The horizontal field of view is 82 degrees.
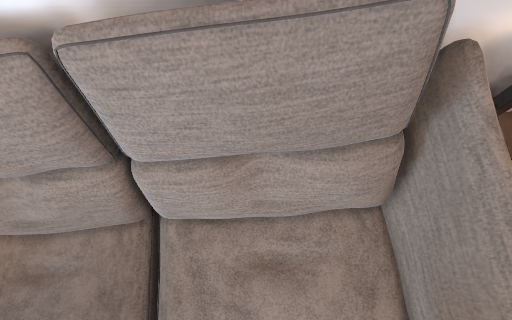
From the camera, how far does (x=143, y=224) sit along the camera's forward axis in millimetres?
1030

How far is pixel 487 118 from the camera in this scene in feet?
2.304

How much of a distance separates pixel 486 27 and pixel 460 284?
0.703m

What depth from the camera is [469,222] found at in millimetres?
707

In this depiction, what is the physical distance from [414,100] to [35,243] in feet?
4.197

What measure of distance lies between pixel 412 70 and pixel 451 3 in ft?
0.421

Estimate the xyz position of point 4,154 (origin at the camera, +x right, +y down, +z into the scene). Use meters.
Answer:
(-0.662, -0.014, 0.772)

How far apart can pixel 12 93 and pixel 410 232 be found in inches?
42.19

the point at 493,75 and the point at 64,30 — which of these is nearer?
the point at 64,30

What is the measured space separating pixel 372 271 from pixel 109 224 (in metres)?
0.870

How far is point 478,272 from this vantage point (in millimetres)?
684

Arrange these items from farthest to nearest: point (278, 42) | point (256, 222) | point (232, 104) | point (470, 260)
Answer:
point (256, 222), point (470, 260), point (232, 104), point (278, 42)

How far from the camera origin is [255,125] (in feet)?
2.238

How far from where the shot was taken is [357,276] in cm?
88.7

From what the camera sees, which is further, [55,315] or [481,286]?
[55,315]

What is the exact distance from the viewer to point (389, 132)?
744mm

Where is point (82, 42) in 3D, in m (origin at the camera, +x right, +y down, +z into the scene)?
(-0.344, -0.233, 0.581)

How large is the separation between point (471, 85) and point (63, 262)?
52.79 inches

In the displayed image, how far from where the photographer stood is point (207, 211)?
3.047ft

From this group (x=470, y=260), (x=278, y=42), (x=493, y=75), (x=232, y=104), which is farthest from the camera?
(x=493, y=75)

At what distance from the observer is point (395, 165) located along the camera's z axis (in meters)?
0.812

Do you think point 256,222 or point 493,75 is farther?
point 493,75

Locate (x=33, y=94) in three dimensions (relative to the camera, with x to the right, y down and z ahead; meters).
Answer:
(-0.501, -0.148, 0.661)
